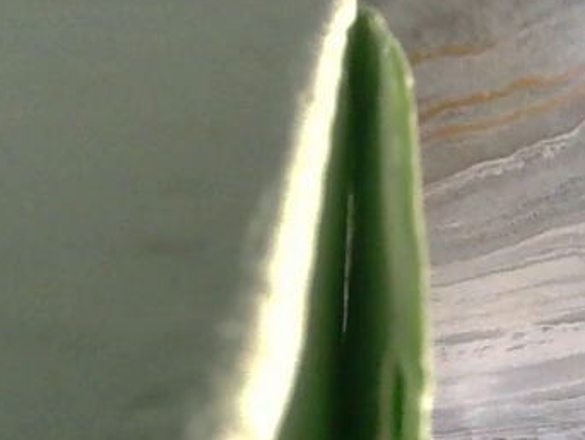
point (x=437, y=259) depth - 10 centimetres
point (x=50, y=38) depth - 8 centimetres
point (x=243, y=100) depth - 8 centimetres
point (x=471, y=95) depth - 8 centimetres
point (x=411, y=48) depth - 7 centimetres
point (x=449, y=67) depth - 8 centimetres
